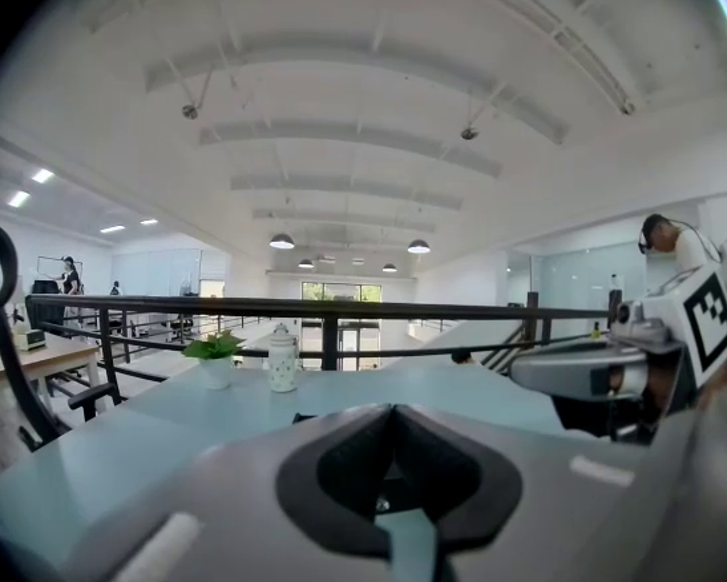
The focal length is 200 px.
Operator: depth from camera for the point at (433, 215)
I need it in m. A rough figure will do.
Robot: 5.15 m
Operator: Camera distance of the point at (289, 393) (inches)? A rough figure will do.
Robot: 21 in
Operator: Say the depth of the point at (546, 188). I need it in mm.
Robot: 2569 mm
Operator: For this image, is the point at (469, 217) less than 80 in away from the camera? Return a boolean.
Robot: false
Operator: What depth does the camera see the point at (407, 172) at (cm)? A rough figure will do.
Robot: 379 cm
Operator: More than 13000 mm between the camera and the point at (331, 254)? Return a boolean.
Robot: false
